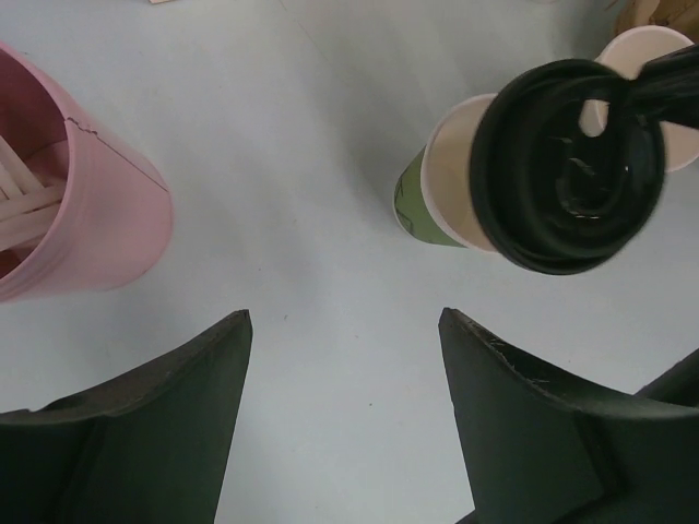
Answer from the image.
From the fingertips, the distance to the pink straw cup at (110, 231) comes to 128 millimeters.
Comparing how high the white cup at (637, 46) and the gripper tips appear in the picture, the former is higher.
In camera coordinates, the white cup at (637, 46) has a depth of 262 millimeters.
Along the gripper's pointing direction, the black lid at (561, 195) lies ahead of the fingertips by 48 millimeters.
